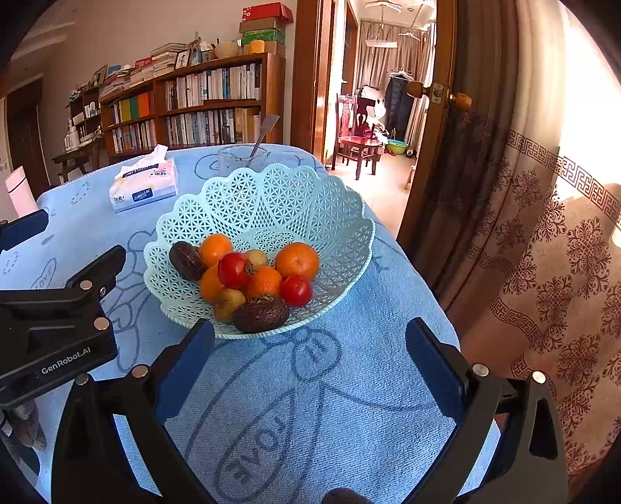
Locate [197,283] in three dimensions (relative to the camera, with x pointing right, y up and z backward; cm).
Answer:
(-10.7, -2.9, -21.4)

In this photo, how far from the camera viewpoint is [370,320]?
187 millimetres

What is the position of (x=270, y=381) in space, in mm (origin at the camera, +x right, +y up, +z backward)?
(-27, -94, -157)

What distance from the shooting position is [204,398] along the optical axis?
0.140 metres

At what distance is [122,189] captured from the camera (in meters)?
0.299

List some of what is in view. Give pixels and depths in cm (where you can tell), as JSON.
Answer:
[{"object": "tissue pack", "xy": [144, 186], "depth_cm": 31.6}, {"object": "patterned curtain", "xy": [543, 252]}, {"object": "pale blue lattice basket", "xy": [272, 194], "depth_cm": 28.8}, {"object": "spoon", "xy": [262, 133], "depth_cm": 34.1}]

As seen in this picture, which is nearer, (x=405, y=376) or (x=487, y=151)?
(x=405, y=376)

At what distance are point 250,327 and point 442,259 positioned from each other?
1021 mm

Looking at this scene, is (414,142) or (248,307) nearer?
(248,307)

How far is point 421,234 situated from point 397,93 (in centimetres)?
393.5

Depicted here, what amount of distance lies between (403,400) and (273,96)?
1.292 m

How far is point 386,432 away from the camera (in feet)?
0.401

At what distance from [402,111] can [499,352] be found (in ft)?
14.561

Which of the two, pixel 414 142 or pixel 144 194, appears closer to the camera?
pixel 144 194

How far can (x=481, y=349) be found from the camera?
538mm

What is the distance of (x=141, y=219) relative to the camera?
29.7 cm

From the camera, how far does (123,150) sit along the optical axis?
4.674 feet

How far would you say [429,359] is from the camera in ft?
0.266
